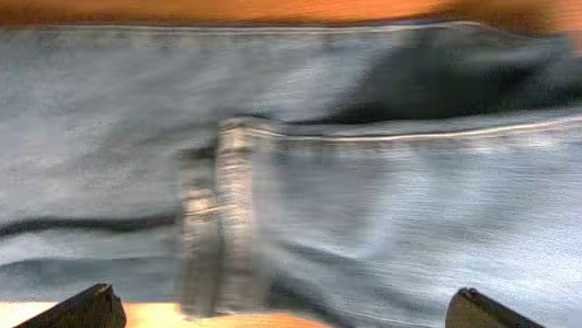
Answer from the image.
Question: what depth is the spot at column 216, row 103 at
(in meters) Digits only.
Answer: 0.258

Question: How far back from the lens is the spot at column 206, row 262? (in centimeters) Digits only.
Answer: 23.5

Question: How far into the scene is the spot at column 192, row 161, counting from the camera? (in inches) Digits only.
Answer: 10.2

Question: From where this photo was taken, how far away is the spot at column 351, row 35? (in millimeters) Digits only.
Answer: 231

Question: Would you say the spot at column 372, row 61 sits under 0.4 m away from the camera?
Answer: Yes

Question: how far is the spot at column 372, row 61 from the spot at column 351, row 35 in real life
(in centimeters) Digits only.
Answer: 2.1

